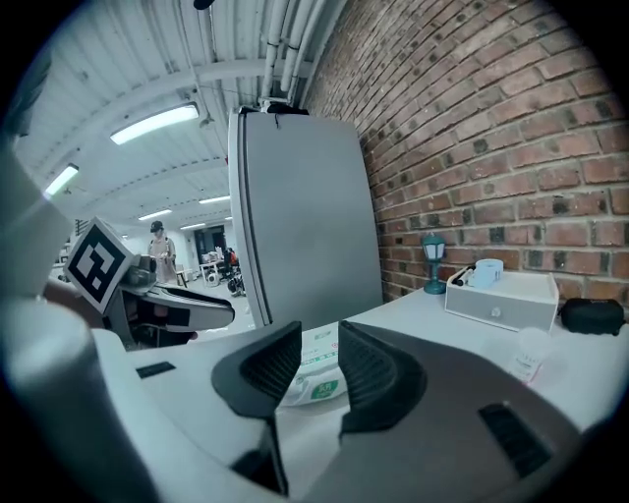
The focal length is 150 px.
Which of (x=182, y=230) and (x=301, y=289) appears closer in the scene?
(x=301, y=289)

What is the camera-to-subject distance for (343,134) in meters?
0.554

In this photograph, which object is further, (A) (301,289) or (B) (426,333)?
(A) (301,289)

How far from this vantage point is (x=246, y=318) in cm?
205.9

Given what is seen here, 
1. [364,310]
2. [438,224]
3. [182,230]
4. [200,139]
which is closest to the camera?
[438,224]

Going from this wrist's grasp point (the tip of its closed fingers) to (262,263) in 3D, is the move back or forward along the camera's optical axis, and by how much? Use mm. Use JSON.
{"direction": "forward", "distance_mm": 362}

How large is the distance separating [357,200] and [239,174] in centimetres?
45.0

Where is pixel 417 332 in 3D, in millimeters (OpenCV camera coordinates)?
(201, 169, 250)

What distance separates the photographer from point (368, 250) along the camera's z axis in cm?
60.0

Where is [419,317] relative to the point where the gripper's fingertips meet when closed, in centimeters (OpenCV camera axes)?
(24.3, 10.7, 18.8)

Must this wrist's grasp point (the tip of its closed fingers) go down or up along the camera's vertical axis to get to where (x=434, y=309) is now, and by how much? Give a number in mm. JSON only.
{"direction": "down", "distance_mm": 98}

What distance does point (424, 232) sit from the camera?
1.512 ft

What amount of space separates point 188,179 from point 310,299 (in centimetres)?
404.4

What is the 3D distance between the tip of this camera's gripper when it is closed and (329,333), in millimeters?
198

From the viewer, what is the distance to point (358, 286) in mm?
590

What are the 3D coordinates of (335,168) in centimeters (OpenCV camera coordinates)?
(6.6, -32.4, 54.5)

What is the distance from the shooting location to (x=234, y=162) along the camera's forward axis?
41.9 cm

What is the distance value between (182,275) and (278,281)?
4.709 m

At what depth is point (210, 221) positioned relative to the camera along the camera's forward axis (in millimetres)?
3413

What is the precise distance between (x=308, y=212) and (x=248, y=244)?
9.01 inches

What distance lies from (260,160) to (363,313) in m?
0.587

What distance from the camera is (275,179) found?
0.473 metres

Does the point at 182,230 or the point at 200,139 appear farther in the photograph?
the point at 182,230

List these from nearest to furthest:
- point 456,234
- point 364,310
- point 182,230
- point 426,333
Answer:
point 426,333
point 456,234
point 364,310
point 182,230

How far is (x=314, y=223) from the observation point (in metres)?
0.522

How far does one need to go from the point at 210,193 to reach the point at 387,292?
180.37 inches

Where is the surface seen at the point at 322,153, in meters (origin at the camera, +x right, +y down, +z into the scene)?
(0.015, -0.380, 0.525)
